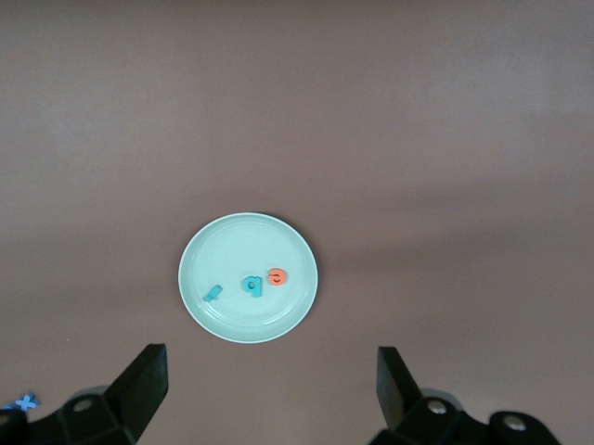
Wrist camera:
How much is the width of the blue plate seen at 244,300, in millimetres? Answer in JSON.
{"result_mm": 198}
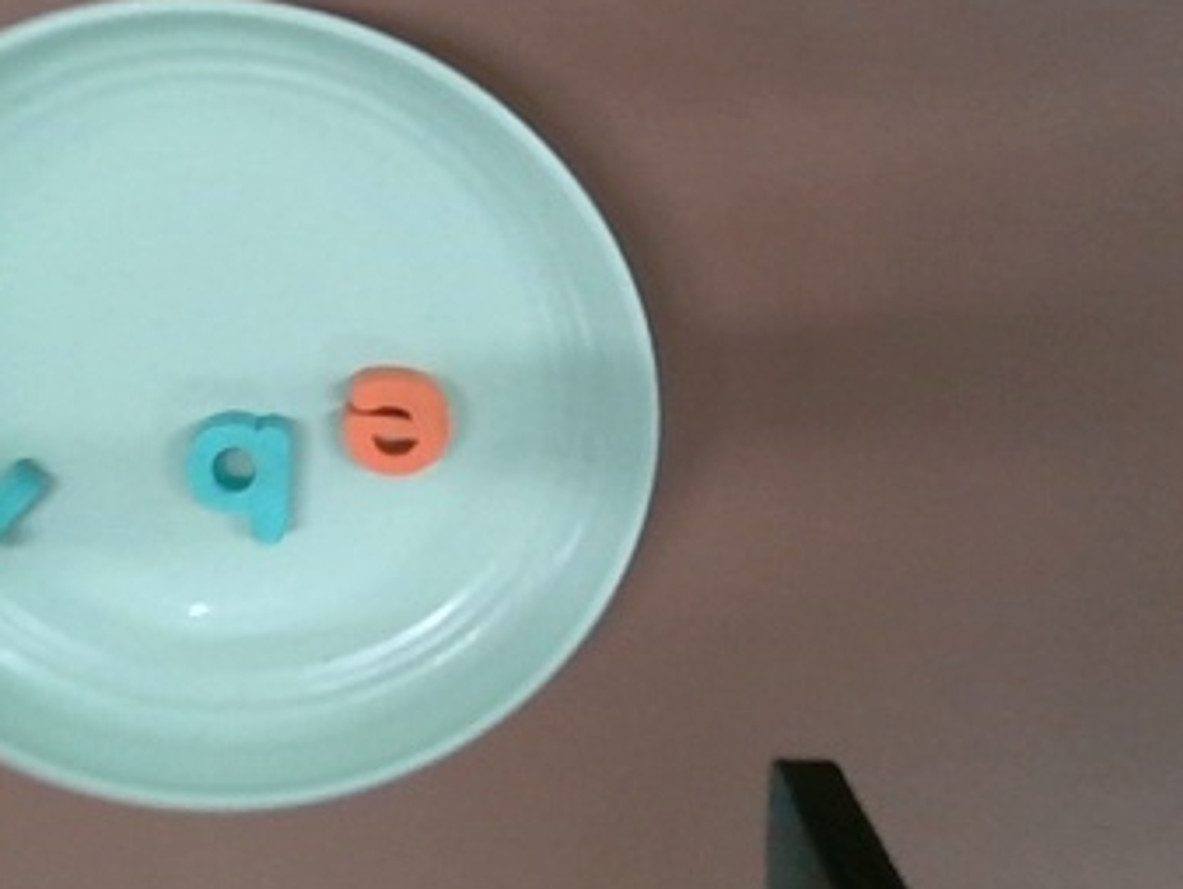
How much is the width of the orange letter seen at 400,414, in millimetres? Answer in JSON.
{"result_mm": 25}
